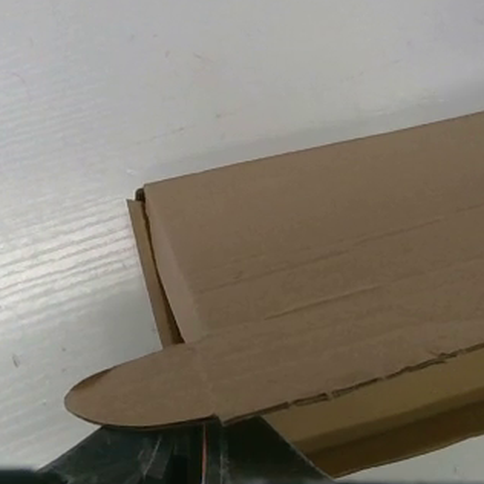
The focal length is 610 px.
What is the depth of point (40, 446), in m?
0.262
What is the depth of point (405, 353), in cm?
12.1
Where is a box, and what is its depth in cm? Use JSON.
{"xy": [403, 294], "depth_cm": 14.5}
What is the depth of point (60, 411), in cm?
26.3
